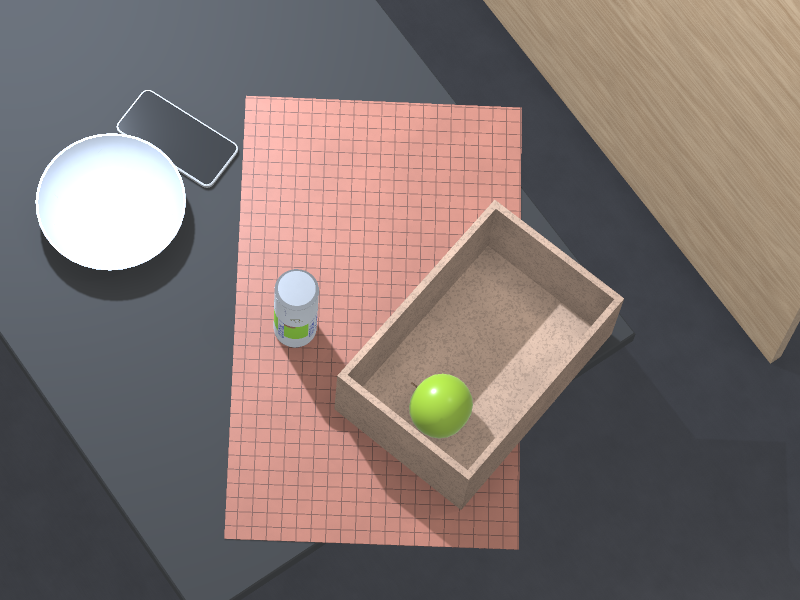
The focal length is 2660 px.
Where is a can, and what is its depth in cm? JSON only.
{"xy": [295, 307], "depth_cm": 316.5}
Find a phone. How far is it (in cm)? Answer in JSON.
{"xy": [179, 137], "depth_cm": 337.7}
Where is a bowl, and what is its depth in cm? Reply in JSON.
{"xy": [110, 201], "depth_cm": 334.4}
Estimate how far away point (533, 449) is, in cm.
391.4
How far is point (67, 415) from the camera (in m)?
3.241
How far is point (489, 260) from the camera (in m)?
3.341
